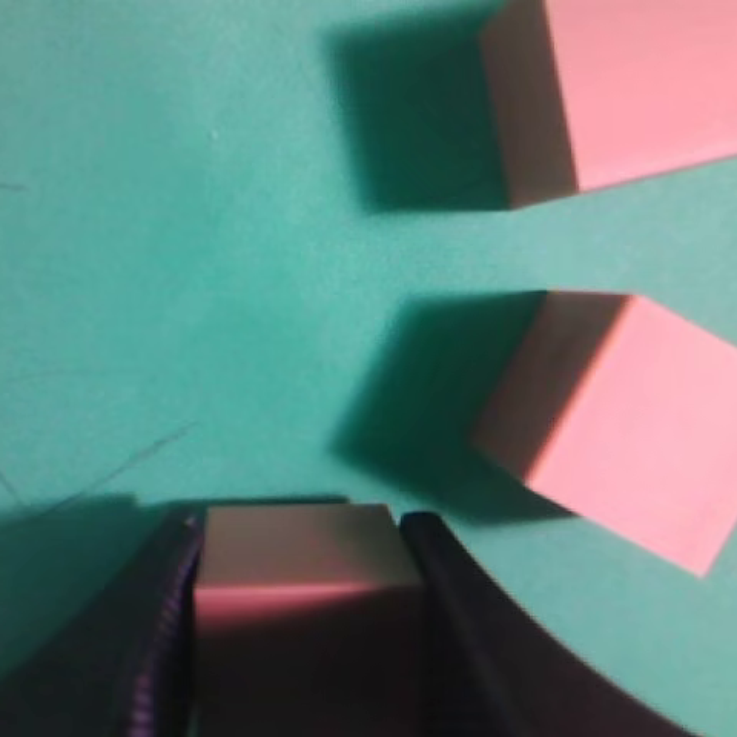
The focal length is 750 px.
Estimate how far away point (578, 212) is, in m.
0.13
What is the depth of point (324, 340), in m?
0.13
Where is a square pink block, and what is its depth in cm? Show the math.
Position in the image: (624, 413)
Endpoints: (585, 515), (689, 323)
Size in the image = sqrt((689 - 585)^2 + (515 - 323)^2) = 218 px
True size: about 3.0 cm
Depth = focal length * true size / size in the image = 750 * 3.0 / 218 = 10.3 cm
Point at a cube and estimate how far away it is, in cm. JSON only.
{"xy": [613, 91], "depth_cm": 10.0}
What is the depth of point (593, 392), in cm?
10.4
